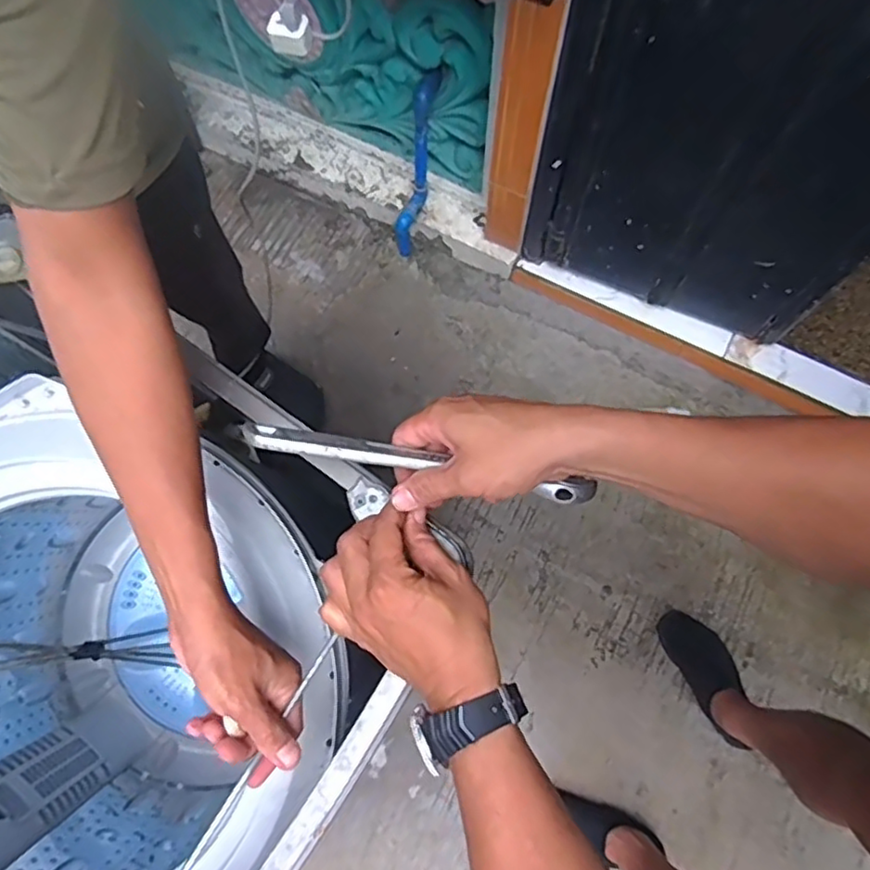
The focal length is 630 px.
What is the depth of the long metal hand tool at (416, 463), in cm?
43.3
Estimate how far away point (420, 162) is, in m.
1.285
